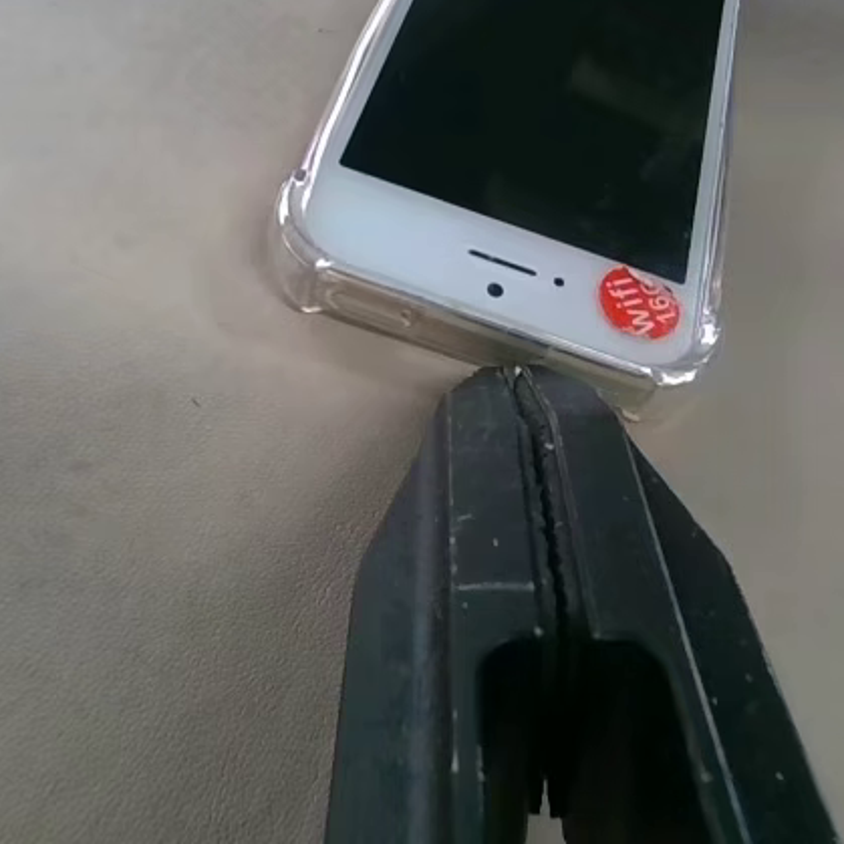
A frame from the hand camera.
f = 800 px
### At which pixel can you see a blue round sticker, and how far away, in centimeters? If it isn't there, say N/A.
N/A

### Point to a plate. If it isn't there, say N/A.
N/A

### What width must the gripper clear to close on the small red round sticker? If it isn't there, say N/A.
1.2 centimeters.

